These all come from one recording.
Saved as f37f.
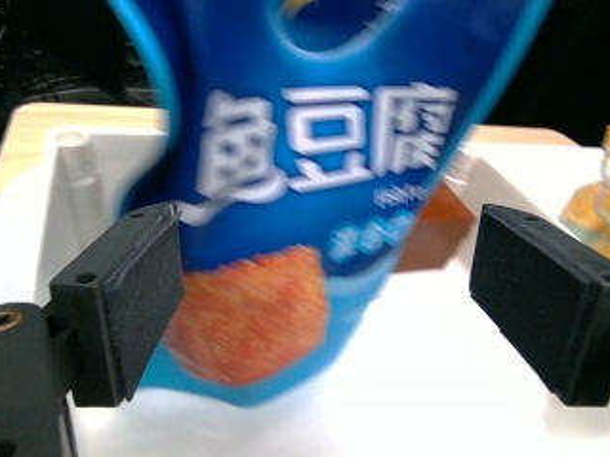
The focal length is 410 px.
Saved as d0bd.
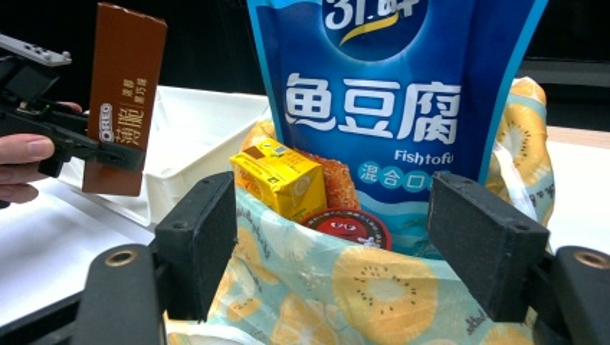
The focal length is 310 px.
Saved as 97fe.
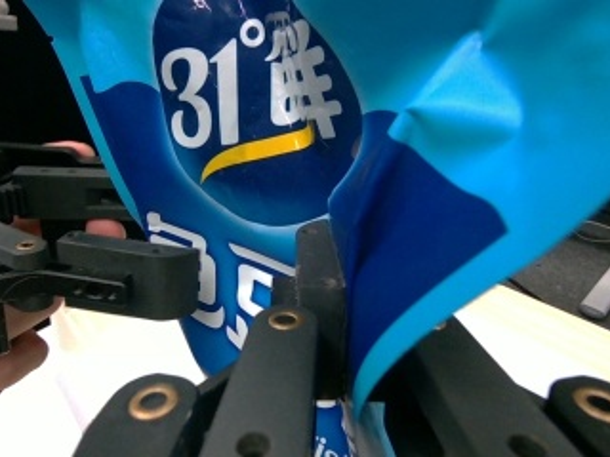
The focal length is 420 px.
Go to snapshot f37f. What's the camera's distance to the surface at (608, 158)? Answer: About 0.316 m.
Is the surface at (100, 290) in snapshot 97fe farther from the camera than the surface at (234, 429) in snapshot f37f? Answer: No.
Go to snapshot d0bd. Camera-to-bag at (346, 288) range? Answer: About 0.151 m.
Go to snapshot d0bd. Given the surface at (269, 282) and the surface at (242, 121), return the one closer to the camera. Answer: The surface at (269, 282).
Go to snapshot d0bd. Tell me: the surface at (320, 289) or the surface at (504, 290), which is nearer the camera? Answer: The surface at (504, 290).
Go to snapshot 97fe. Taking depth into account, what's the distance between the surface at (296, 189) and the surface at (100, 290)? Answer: About 0.065 m.
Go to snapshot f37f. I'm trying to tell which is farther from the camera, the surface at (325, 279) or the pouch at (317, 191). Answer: The surface at (325, 279).
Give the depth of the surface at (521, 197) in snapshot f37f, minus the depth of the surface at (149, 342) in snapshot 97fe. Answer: -0.154 m.
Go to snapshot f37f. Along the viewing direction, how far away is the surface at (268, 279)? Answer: About 0.156 m.
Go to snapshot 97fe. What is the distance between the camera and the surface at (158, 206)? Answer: About 0.138 m.
